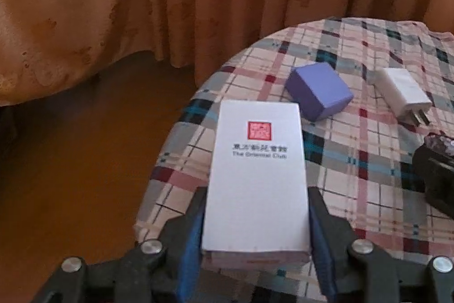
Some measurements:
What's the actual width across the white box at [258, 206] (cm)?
It measures about 3.9 centimeters.
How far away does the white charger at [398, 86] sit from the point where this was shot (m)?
That's 0.213 meters.
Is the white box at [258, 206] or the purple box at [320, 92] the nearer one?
Looks like the white box.
